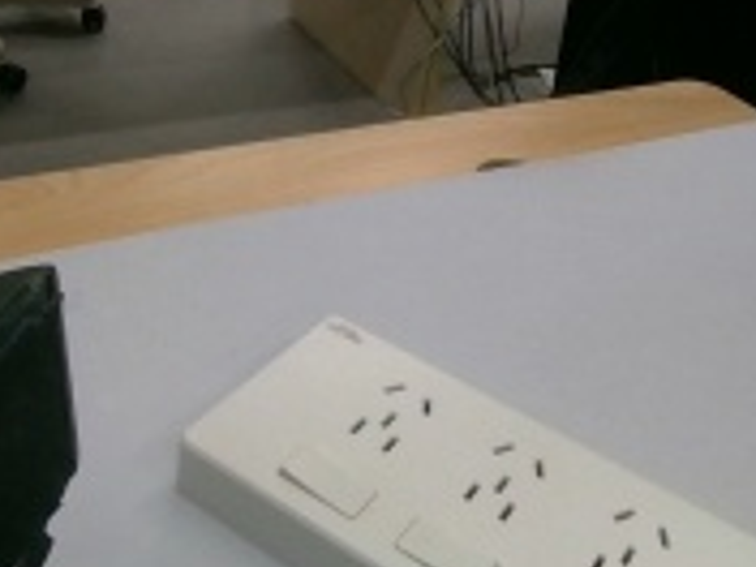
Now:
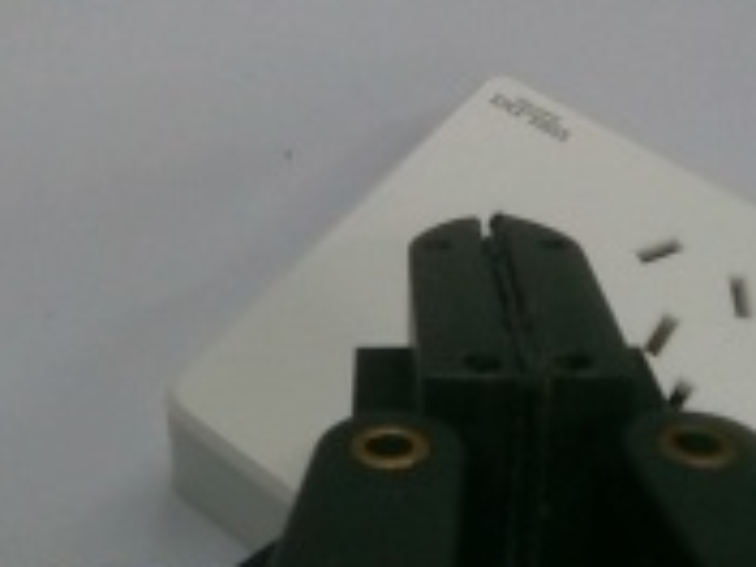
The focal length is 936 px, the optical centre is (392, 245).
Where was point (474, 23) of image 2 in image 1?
[334, 291]
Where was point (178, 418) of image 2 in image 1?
[186, 449]
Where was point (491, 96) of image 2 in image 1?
[327, 324]
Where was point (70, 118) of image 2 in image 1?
[124, 336]
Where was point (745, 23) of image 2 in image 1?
[482, 291]
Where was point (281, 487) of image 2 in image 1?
[224, 469]
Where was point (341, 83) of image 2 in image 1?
[261, 321]
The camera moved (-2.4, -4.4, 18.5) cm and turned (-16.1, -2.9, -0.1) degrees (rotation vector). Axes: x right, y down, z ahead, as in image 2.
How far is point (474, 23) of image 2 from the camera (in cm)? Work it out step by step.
In image 1: (334, 291)
Lens distortion: small
Without the rotation = (334, 291) rotated by (16.1, 2.9, 0.1) degrees = (381, 24)
Parallax in x = 381 - 474 = -93 px
Pixels from centre = 381 - 392 = -11 px
Depth = (focal length * move right - pixels from centre * move ahead) / parallax = (936 * (-2.4) - (-11) * 18.5) / (-93) = (-2246.4 - (-203.5)) / (-93) = -2042.9 / (-93) = 22.0 cm
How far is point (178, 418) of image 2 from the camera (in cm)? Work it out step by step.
In image 1: (186, 449)
Lens distortion: small
Without the rotation = (186, 449) rotated by (16.1, 2.9, 0.1) degrees = (239, 182)
Parallax in y = 182 - 418 = -236 px
Pixels from centre = 182 - 245 = -63 px
Depth = (focal length * move down - pixels from centre * move ahead) / parallax = (936 * (-4.4) - (-63) * 18.5) / (-236) = (-4118.4 - (-1165.5)) / (-236) = -2952.9 / (-236) = 12.5 cm
